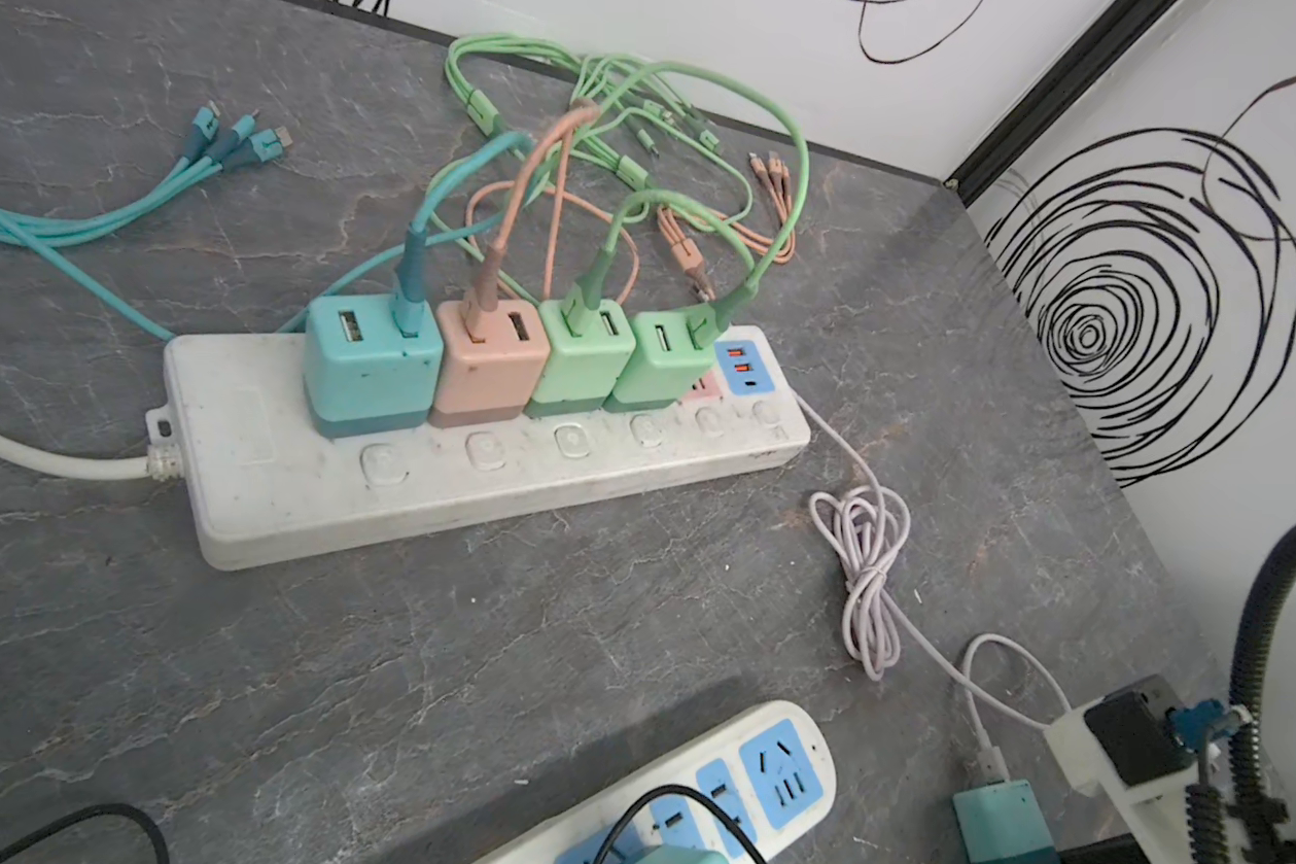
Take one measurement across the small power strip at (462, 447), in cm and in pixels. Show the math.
Physical size ≈ 29.2 cm
Edge pixels: (181, 452), (806, 441)
Size in pixels = √((806 − 181)² + (452 − 441)²) = 625 px
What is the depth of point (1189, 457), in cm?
64.7
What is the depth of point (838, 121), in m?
0.65
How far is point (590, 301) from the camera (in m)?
0.27
